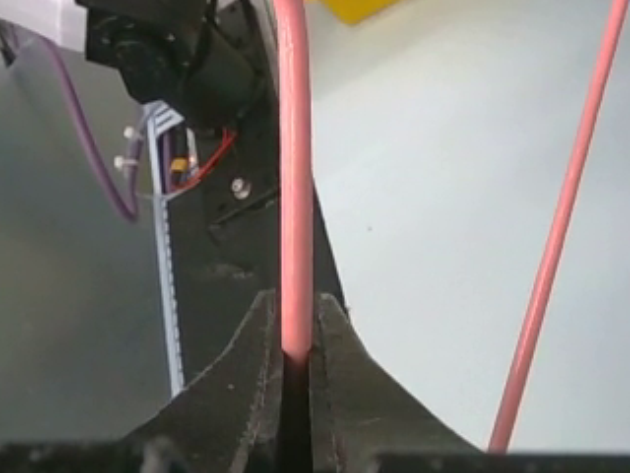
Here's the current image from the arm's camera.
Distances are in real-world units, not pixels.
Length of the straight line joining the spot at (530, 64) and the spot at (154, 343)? About 30.0 cm.
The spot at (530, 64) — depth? About 45.3 cm.
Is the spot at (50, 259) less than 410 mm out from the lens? No.
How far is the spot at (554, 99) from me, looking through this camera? About 43.5 cm.
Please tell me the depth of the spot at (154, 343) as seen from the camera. About 51.9 cm.
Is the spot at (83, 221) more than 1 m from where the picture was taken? No.
